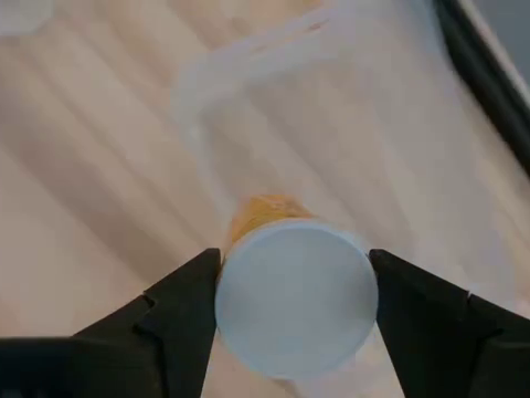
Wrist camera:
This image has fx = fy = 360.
Prompt: Report the depth value at the white cap.
A: 4.4 cm
B: 3.0 cm
C: 9.4 cm
D: 6.4 cm
Response: C: 9.4 cm

